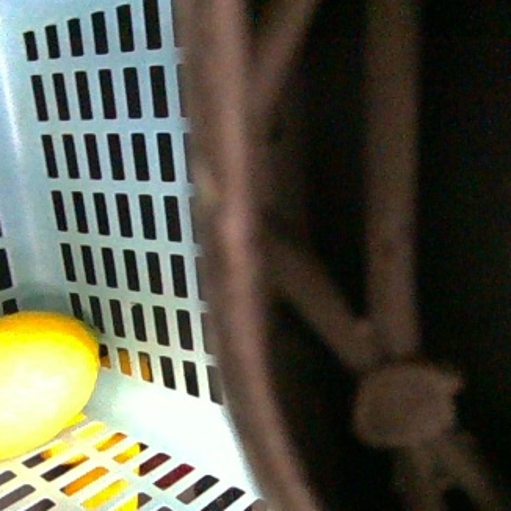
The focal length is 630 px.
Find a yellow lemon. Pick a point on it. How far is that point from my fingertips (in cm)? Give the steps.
Where the fingertips would meet: at (350, 471), depth ≈ 10.2 cm
Yellow lemon: at (11, 380), depth ≈ 28.0 cm
Forward = object depth - fingertip depth = 28.0 - 10.2 = 17.8 cm
Right of the fingertips ≈ -13.7 cm
Down from the fingertips ≈ -0.3 cm
Distance = √(forward² + right² + down²) = √(17.8² + (-13.7)² + (-0.3)²) = 22.5 cm
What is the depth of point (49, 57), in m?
0.270
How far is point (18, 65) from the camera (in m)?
0.279
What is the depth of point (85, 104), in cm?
27.1
